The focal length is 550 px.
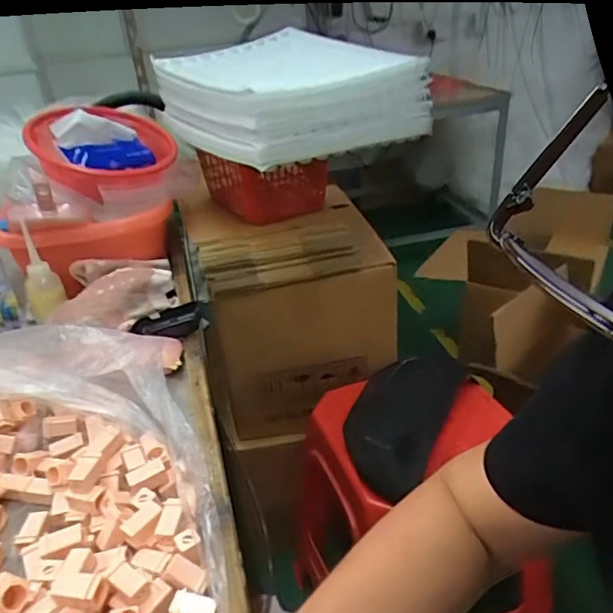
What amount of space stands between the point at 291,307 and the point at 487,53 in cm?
204.6

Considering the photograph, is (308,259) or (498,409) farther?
(308,259)

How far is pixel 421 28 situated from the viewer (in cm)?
225.1

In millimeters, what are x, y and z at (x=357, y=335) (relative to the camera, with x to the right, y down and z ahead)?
(91, 51, 986)

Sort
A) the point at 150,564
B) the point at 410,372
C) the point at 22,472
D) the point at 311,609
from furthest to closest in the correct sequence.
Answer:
the point at 410,372
the point at 22,472
the point at 150,564
the point at 311,609

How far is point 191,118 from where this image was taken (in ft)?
2.665

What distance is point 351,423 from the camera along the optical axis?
0.802 metres

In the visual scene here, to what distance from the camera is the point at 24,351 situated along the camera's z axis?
571 mm

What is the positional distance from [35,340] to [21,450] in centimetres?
12.5

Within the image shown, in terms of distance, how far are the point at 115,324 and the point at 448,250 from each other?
1117 millimetres

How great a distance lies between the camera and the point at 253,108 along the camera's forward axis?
707 millimetres

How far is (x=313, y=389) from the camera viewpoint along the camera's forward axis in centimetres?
101.1

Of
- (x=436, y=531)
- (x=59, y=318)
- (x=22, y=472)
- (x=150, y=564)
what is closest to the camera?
(x=436, y=531)

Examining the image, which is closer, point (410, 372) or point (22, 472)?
point (22, 472)

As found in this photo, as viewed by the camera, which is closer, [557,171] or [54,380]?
[54,380]

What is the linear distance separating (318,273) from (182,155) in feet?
0.945

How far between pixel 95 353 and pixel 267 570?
0.752 metres

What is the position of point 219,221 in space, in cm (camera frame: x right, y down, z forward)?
(-14.6, -14.2, 92.7)

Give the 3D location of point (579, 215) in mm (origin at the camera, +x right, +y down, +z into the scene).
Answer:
(831, -276, 1679)

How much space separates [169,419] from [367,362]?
1.768 feet

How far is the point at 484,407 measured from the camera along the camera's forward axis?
80.8 cm

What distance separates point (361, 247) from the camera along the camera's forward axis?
2.986 feet

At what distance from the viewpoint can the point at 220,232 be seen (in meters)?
0.895
